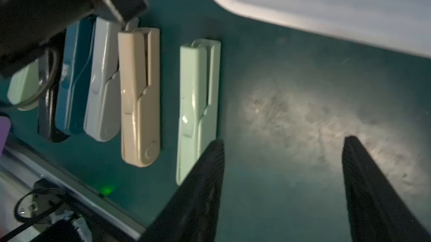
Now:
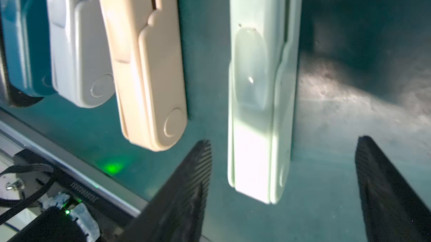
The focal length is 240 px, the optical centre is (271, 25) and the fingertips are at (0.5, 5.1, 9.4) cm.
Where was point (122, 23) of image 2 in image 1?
[130, 93]
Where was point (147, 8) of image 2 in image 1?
[143, 85]
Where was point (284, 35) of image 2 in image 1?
[206, 102]
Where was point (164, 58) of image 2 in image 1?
[149, 112]
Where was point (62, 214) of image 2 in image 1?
[68, 223]
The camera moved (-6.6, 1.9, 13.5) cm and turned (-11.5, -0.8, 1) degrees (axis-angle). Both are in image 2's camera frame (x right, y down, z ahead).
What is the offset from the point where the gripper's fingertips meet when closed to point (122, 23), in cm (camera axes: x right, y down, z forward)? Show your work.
Same point in image 1: (130, 93)
Lens distortion: small, but non-square pixels can throw off triangulation
Depth by eye ≈ 12.0 cm
Right of the camera = (x - centre x) * depth / focal length = (122 - 271) * 12.0 / 240 = -7.5 cm
Down from the camera = (y - centre y) * depth / focal length = (23 - 25) * 12.0 / 240 = -0.1 cm
Offset = (right, down, depth) - fingertips = (-7.5, -0.1, 12.0) - (0.5, 5.1, 9.4) = (-8.0, -5.2, 2.6) cm
Would the fingertips close on that exact spot? no
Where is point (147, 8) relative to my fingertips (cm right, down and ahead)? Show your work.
Same point in image 1: (143, 85)
Lens distortion: small, but non-square pixels can throw off triangulation
Depth by eye ≈ 12.7 cm
Right of the camera = (x - centre x) * depth / focal length = (147 - 271) * 12.7 / 240 = -6.6 cm
Down from the camera = (y - centre y) * depth / focal length = (8 - 25) * 12.7 / 240 = -0.9 cm
Offset = (right, down, depth) - fingertips = (-6.6, -0.9, 12.7) - (0.5, 5.1, 9.4) = (-7.1, -6.0, 3.3) cm
Would the fingertips close on that exact spot? no
